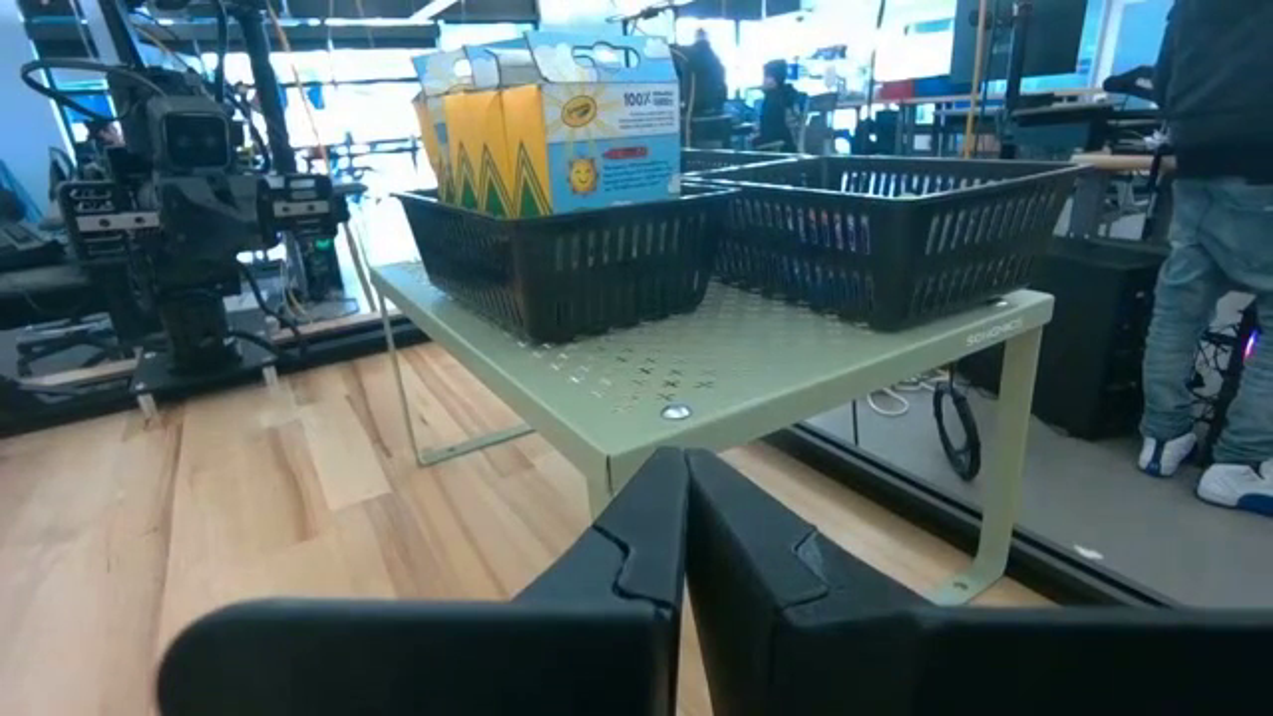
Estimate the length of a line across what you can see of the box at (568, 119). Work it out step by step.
Physical size ≈ 10.8 cm
Opposite edges: (441, 136), (679, 105)
Apparent size = √((679 - 441)² + (136 - 105)²) = 240 px
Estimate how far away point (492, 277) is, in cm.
26.9
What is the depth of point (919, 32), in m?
3.159
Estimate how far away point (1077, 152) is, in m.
2.739
